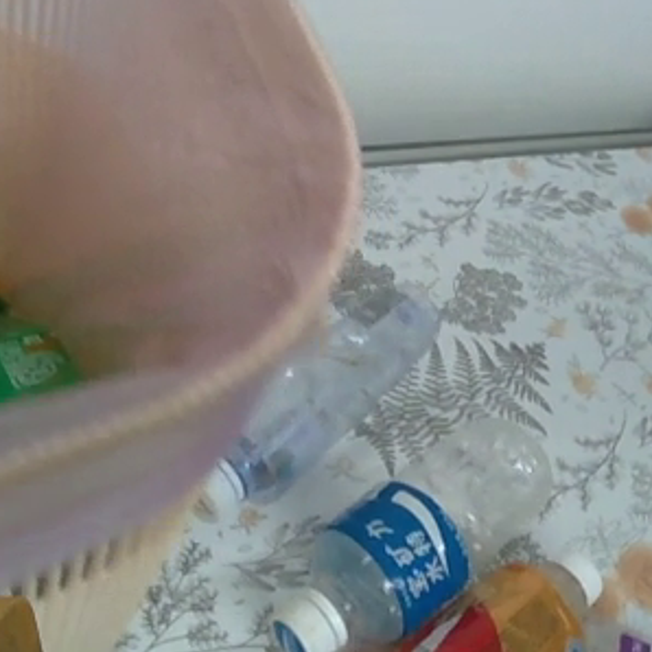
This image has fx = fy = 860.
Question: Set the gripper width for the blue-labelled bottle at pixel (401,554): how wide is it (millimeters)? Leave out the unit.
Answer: 62

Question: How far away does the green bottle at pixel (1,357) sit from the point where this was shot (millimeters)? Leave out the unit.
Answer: 358

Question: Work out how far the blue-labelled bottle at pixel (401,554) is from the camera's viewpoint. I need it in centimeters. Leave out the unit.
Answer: 39.1

